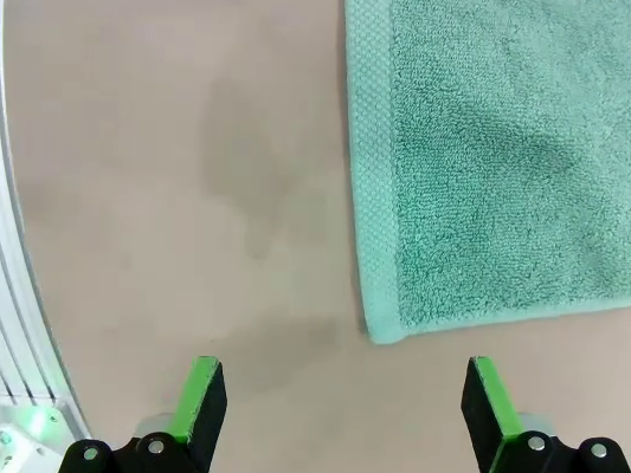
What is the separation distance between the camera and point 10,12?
0.135 m

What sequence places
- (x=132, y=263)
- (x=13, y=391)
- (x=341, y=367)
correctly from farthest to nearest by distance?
1. (x=13, y=391)
2. (x=341, y=367)
3. (x=132, y=263)

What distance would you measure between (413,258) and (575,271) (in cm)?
9.3

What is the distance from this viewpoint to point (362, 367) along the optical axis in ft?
0.665

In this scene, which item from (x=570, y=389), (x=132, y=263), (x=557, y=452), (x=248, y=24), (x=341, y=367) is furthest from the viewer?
(x=570, y=389)

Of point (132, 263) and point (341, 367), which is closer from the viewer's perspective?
point (132, 263)

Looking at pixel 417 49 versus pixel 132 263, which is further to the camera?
pixel 132 263

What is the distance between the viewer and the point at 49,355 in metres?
0.344

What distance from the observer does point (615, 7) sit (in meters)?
0.150

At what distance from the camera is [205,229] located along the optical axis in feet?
0.574

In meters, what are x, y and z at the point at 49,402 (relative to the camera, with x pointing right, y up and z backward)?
(-0.277, -0.166, -0.359)

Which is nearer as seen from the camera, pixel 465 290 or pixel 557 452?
pixel 557 452

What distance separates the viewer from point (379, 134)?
0.167 metres

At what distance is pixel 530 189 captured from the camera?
0.179m

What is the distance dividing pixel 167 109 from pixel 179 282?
74 millimetres

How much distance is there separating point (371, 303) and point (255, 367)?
0.210ft

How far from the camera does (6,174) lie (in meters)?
0.289

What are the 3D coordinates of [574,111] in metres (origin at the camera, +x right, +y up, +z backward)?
(0.118, 0.059, -0.167)

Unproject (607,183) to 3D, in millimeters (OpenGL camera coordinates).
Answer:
(146, 29, -180)

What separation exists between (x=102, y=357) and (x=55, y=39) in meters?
0.151

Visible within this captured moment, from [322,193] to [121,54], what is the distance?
101 millimetres

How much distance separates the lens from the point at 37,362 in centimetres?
34.6

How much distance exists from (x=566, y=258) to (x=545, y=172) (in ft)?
0.158
